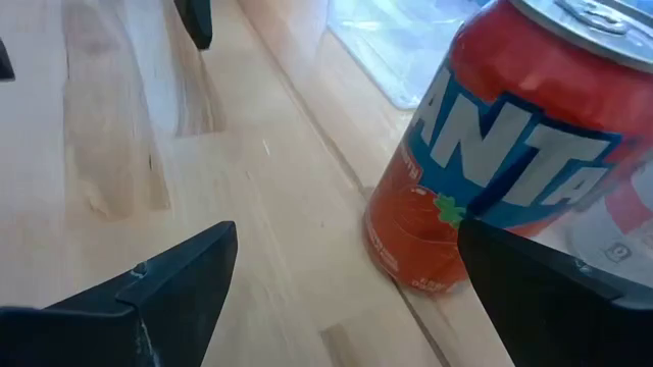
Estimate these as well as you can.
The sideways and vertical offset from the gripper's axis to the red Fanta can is 4.6 centimeters to the right and 3.7 centimeters up.
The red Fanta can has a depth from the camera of 9.1 centimeters.
